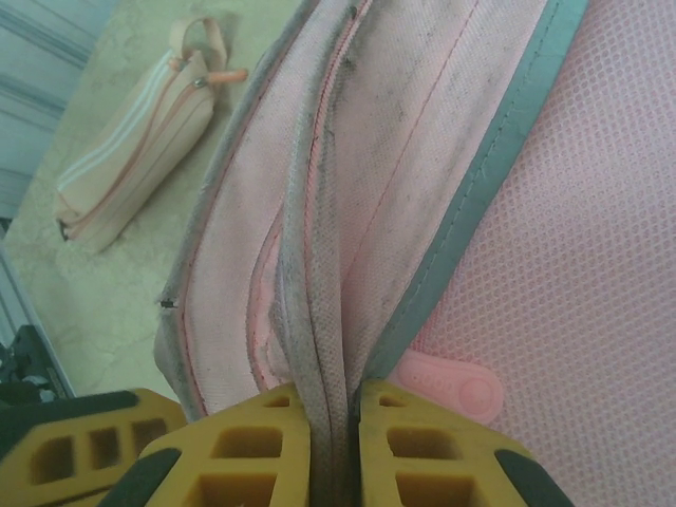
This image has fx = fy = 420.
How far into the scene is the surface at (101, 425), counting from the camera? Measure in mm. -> around 117 mm
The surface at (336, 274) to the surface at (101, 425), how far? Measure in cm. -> around 8.6 cm
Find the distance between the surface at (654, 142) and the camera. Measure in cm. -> around 10.7 cm
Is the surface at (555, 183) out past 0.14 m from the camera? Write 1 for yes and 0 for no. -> 0
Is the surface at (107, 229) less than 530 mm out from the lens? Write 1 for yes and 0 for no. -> 1
